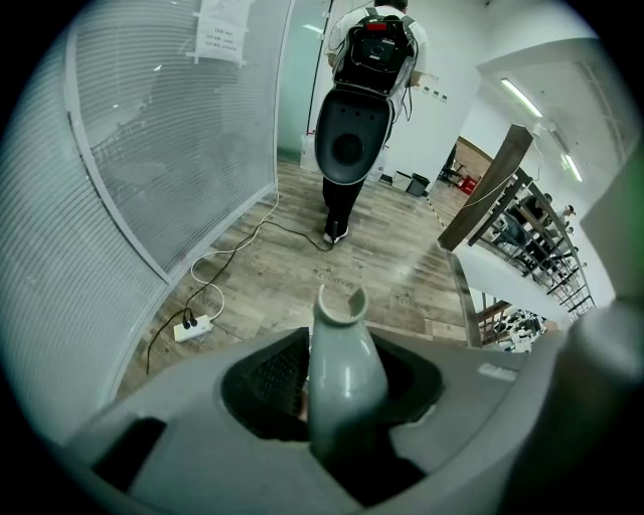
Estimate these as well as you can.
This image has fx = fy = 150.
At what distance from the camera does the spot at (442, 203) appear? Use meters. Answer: 2.366
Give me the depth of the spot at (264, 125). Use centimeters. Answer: 98.5
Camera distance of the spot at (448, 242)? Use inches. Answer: 52.7
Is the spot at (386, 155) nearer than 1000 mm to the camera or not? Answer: No
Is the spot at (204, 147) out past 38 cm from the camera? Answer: Yes
